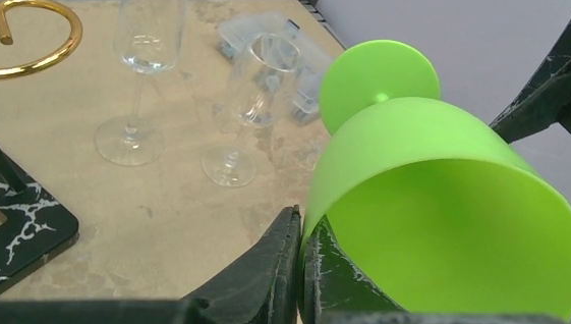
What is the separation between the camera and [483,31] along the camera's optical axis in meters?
0.68

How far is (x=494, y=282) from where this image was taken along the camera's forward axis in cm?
14.6

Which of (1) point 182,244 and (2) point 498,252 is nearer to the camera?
(2) point 498,252

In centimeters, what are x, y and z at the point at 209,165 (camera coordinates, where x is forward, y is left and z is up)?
(53.8, 9.0, -0.4)

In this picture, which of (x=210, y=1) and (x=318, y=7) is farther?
(x=318, y=7)

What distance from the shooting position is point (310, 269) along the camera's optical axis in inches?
3.80

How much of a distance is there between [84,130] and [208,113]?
5.92 inches

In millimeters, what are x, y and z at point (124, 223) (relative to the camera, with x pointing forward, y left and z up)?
(455, 159, -61)

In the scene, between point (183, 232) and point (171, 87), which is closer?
point (183, 232)

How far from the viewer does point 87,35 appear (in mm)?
612

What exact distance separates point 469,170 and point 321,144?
47.3 centimetres

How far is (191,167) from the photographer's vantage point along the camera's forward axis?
0.53 metres

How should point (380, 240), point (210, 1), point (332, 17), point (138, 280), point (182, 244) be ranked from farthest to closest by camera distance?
point (332, 17) → point (210, 1) → point (182, 244) → point (138, 280) → point (380, 240)

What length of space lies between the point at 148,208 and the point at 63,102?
171mm

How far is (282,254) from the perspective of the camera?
0.10 meters

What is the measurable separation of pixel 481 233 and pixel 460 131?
52 mm

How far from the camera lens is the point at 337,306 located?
0.244 feet

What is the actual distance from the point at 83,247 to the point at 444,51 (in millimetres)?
625

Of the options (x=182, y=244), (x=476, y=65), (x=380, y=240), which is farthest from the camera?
(x=476, y=65)

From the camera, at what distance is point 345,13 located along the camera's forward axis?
35.37 inches

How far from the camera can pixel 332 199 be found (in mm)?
118

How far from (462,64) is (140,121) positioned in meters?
0.52

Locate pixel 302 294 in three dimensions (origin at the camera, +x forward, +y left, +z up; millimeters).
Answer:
(122, -5, -37)
